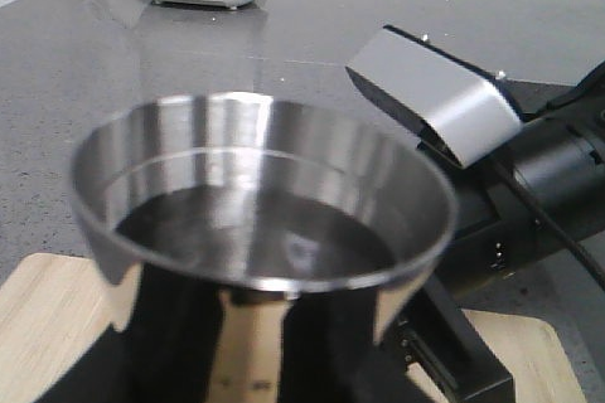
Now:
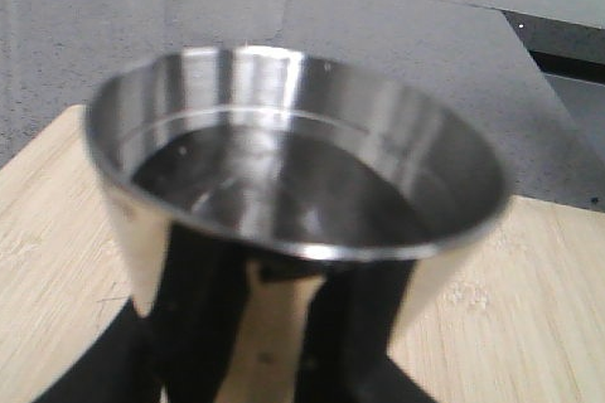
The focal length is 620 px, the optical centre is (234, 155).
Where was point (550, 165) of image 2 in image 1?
hidden
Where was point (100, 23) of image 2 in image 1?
[64, 142]
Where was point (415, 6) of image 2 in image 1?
hidden
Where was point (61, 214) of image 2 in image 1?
[12, 383]
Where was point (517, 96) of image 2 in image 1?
hidden
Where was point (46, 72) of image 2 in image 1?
[10, 208]
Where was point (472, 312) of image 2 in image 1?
out of view
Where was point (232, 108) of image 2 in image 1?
moved
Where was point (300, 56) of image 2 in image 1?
moved
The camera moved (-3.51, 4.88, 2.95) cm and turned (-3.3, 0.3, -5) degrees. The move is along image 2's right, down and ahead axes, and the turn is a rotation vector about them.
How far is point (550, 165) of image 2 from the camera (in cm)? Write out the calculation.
In image 1: hidden, so can't triangulate
Depth ≈ 36.8 cm
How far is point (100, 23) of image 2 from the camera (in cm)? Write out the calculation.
In image 1: (64, 142)
Lens distortion: small
Without the rotation = (64, 142) rotated by (3.3, -0.3, 5) degrees = (63, 91)
Parallax in y = 91 - 23 = 68 px
Pixels from centre = 91 - 155 = -64 px
Depth = (focal length · move down - pixels from centre · move ahead) / parallax = (620 · 4.88 - (-64) · 2.95) / 68 = (3025.6 - (-188.8)) / 68 = 3214.4 / 68 = 47.3 cm
